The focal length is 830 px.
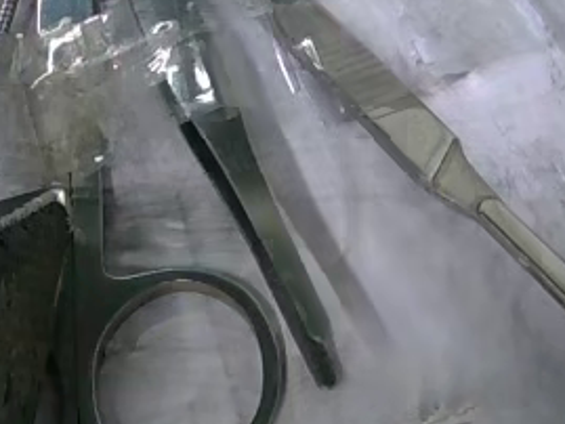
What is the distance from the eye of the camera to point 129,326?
99mm

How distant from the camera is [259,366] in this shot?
0.096 meters

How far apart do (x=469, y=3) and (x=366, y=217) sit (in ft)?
0.143

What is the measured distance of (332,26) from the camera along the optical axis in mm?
124

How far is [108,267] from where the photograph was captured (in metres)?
0.103

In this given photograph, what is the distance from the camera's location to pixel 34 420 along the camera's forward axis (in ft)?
0.288

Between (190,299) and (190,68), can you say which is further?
(190,68)

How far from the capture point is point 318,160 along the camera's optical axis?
0.112 metres

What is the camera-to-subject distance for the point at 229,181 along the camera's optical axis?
0.348 feet

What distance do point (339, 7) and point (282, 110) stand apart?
0.070 feet

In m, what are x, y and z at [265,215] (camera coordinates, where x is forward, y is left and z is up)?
(0.104, 0.002, 0.000)

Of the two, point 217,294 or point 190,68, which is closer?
point 217,294

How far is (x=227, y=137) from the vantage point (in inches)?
4.36

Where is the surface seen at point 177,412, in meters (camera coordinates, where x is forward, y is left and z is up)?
(0.093, 0.012, -0.022)

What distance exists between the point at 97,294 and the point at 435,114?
0.051 meters

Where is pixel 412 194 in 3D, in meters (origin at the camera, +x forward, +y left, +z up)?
(0.106, -0.017, 0.002)

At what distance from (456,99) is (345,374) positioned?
0.045 metres

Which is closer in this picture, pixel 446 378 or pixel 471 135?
pixel 446 378

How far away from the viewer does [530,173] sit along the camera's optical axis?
107 millimetres

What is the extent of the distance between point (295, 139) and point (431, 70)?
0.076ft
